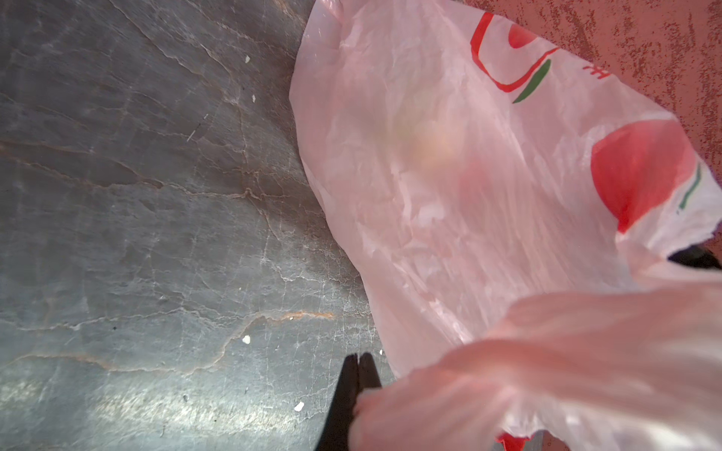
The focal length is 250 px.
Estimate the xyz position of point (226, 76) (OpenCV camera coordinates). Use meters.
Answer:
(-0.103, -0.107, 0.198)

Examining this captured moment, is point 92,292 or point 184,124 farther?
point 184,124

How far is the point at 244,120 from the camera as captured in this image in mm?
206

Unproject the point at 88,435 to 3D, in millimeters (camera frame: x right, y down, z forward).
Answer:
(-157, 116, 148)

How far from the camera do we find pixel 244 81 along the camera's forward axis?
0.207 m

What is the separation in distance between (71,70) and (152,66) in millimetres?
40

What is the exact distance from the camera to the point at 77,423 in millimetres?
145

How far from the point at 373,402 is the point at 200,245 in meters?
0.168

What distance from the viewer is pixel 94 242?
0.151m

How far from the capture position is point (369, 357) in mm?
89

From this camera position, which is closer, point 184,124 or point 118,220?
point 118,220

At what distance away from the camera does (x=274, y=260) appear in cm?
21.8

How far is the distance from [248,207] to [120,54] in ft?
0.384

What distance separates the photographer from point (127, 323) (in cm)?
15.9

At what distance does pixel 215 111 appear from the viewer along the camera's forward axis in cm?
19.3

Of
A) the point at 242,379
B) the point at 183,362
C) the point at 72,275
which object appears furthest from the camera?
the point at 242,379

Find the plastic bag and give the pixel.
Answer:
(449, 175)

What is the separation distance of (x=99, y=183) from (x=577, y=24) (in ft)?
2.172
